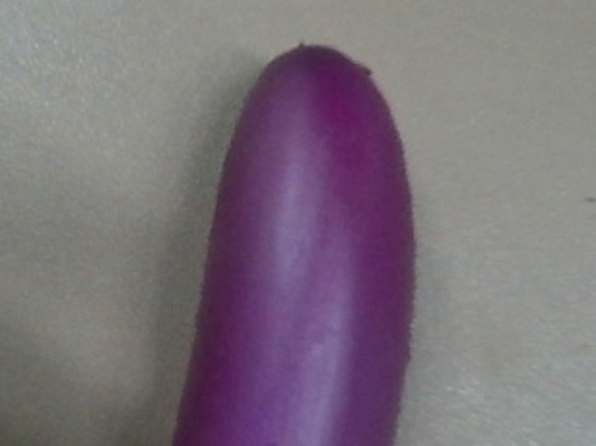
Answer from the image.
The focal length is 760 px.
Prompt: Do you think pixel <488, 12> or pixel <259, 132> is closer to the camera?
Response: pixel <259, 132>

Prompt: Depth to pixel <8, 398>, please. Answer in meters. Just the number.
Response: 0.150

Prompt: Estimate the distance from the camera to pixel <123, 177>. Answer in meters. Just the number.
Response: 0.159

Prompt: What is the direct line distance between pixel <191, 76> and pixel <123, 177> in meters? Just the number.
Response: 0.026

Prompt: Looking at this photo, what's the depth of pixel <499, 159> in meters? Just the number.
Response: 0.172

Prompt: distance from camera to pixel <191, 76> in meters? Just the number.
Response: 0.164

Prompt: How far is pixel <488, 12> from pixel <8, 398> in meters? Just the number.
Response: 0.134

Prompt: Quick check: how far is pixel <466, 136> from pixel <259, 132> in meters? Just the number.
Response: 0.058

